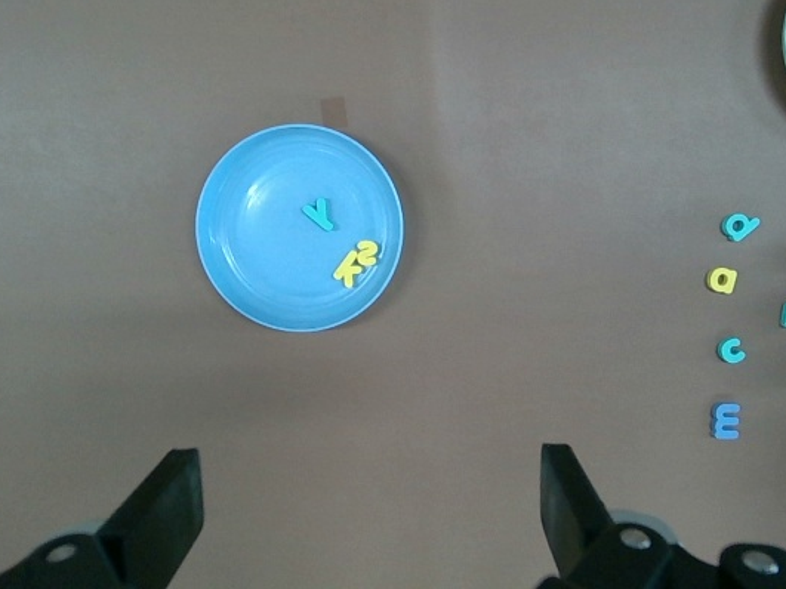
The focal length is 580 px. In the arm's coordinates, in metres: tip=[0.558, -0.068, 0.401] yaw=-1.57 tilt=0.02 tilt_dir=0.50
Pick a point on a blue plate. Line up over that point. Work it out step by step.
Blue plate: at (273, 255)
Spot straight below the gripper: (403, 272)
Gap right in the picture ≈ -0.128 m
Gap up in the picture ≈ 0.020 m
Picture right, in the arm's axes = (cos(yaw), sin(yaw)) = (cos(-1.57), sin(-1.57)) = (0.001, -1.000)
Picture up, in the arm's axes = (-sin(yaw), cos(yaw)) = (1.000, 0.001)
Move = gap right × picture right + gap up × picture up = -0.128 × (0.001, -1.000) + 0.020 × (1.000, 0.001) = (0.020, 0.128) m
Target = tip + move = (0.558, -0.068) + (0.020, 0.128) = (0.578, 0.060) m
Length of the move = √(0.020² + 0.128²) = 0.130 m
Already lined up (within 0.02 m)? 0.130 ≥ 0.02, so no
